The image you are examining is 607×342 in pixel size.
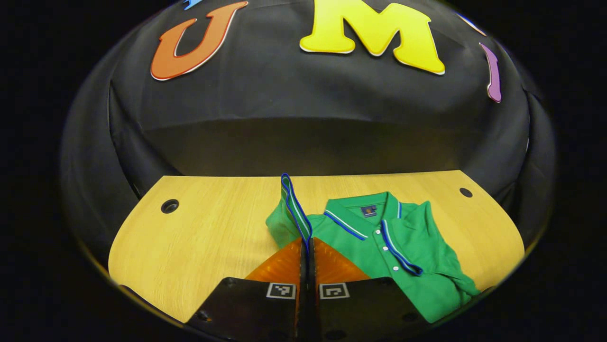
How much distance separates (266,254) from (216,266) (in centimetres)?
8.2

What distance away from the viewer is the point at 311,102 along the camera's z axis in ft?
0.758

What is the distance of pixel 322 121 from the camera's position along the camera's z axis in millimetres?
255

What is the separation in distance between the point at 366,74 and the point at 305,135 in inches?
7.05

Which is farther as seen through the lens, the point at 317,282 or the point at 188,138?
the point at 188,138

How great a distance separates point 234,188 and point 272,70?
0.283 meters

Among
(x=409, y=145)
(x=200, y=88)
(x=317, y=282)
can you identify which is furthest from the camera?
(x=409, y=145)

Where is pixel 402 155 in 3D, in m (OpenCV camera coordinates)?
(0.255, -0.051, 0.327)

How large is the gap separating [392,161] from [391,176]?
0.060 metres

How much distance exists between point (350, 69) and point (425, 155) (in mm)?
340

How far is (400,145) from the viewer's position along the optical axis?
0.305 m

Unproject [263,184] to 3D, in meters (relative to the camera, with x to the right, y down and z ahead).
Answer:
(-0.088, 0.028, 0.336)

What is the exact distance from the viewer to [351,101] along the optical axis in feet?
0.770

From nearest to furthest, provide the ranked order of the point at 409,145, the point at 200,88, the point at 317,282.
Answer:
1. the point at 317,282
2. the point at 200,88
3. the point at 409,145

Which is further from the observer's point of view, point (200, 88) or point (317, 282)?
point (200, 88)

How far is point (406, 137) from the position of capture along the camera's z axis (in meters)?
0.291

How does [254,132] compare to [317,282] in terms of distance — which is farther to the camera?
[254,132]

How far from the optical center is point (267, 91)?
211 mm

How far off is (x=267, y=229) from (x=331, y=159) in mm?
201

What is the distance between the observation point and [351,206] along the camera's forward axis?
27.1 cm

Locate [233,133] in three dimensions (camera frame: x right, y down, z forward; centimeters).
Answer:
(-12.8, -8.3, 25.1)

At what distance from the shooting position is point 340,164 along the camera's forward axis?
1.078 feet

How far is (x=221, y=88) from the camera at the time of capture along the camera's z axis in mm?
193
